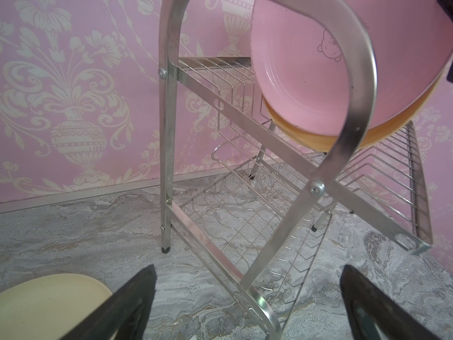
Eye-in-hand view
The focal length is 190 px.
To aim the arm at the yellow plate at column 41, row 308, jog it 11.7 inches to the left and 8.2 inches down.
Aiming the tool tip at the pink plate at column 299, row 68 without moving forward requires 2.6 inches to the right and 3.3 inches up.
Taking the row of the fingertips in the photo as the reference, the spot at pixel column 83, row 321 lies below it.
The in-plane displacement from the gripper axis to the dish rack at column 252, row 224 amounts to 0.7 inches to the right and 10.0 inches down.
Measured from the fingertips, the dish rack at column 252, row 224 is 15.9 inches away.
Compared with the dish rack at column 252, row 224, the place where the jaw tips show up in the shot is lower.
